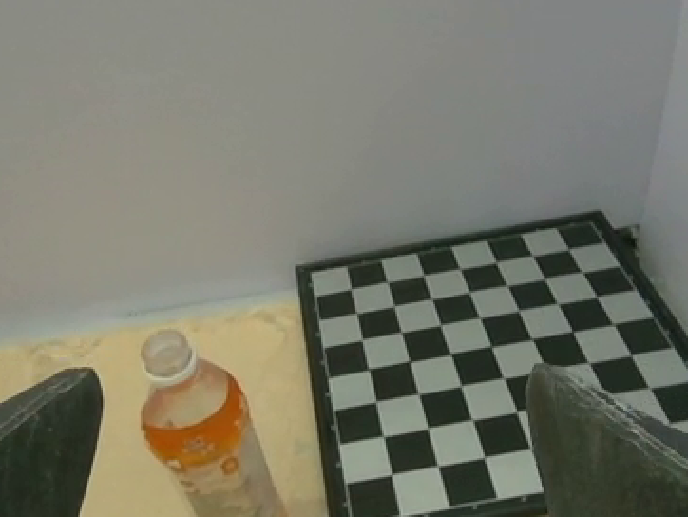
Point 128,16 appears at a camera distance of 0.59 m.
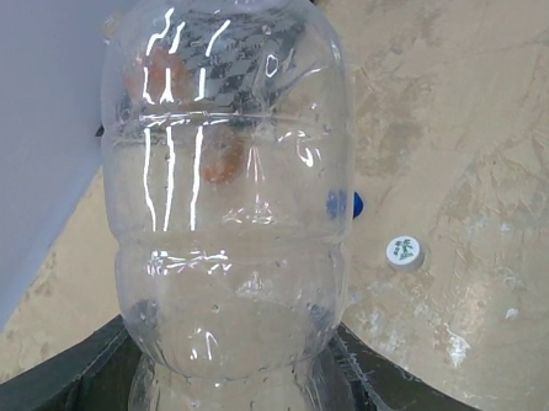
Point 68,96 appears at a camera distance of 0.74 m.
